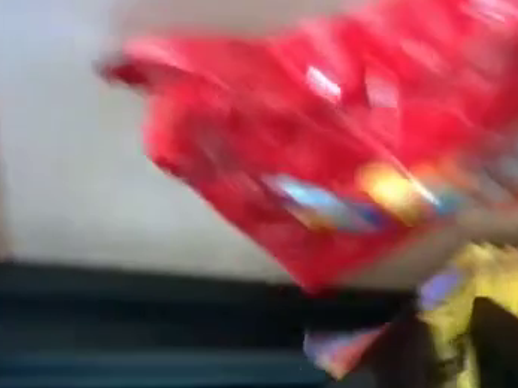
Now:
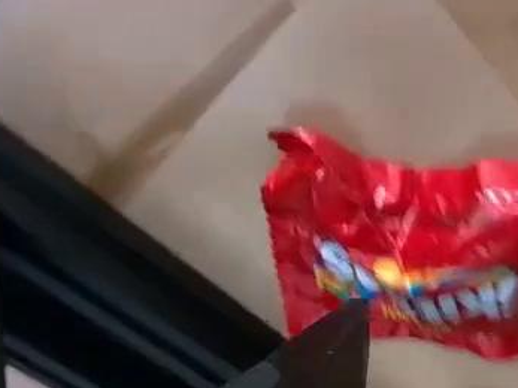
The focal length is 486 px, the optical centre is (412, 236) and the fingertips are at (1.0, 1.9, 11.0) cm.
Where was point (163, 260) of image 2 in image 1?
[113, 288]
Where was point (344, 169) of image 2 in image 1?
[245, 72]
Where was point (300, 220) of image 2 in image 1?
[230, 169]
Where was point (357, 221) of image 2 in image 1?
[305, 136]
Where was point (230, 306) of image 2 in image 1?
[222, 290]
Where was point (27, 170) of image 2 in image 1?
out of view
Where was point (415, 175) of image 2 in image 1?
[360, 26]
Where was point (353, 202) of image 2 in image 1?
[284, 114]
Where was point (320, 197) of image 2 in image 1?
[235, 130]
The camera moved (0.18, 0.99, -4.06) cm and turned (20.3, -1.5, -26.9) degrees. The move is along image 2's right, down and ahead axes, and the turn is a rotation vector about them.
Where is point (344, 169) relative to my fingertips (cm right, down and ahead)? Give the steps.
Match in image 1: (245, 72)
Lens distortion: small
Corrected for the turn = (245, 72) rotated by (-20.3, 1.5, 26.9) degrees = (317, 195)
Shift in x = 317 - 344 = -27 px
Pixels from centre = 317 - 412 = -95 px
Depth = (focal length * move right - pixels from centre * move ahead) / shift = (486 * 0.18 - (-95) * (-4.06)) / (-27) = (87.48 - 385.7) / (-27) = -298.22 / (-27) = 11.0 cm
Right of the camera = (x - centre x) * depth / focal length = (344 - 412) * 11.0 / 486 = -1.5 cm
Down from the camera = (y - centre y) * depth / focal length = (169 - 236) * 11.0 / 486 = -1.5 cm
From the fingertips = (right, down, depth) - fingertips = (-1.5, -1.5, 11.0) - (1.0, 1.9, 11.0) = (-2.5, -3.4, 0.0) cm
Between the fingers? no
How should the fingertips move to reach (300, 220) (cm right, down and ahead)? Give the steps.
Match in image 1: (230, 169)
Lens distortion: small
Corrected for the turn = (230, 169) rotated by (-20.3, 1.5, 26.9) degrees = (256, 265)
Shift in y = 265 - 220 = 45 px
Pixels from centre = 265 - 236 = 29 px
Depth = (focal length * move down - pixels from centre * move ahead) / shift = (486 * 0.99 - 29 * (-4.06)) / 45 = (481.14 - (-117.74)) / 45 = 598.88 / 45 = 13.3 cm
Right of the camera = (x - centre x) * depth / focal length = (300 - 412) * 13.3 / 486 = -3.1 cm
Down from the camera = (y - centre y) * depth / focal length = (220 - 236) * 13.3 / 486 = -0.4 cm
From the fingertips = (right, down, depth) - fingertips = (-3.1, -0.4, 13.3) - (1.0, 1.9, 11.0) = (-4.1, -2.3, 2.3) cm
Between the fingers? no
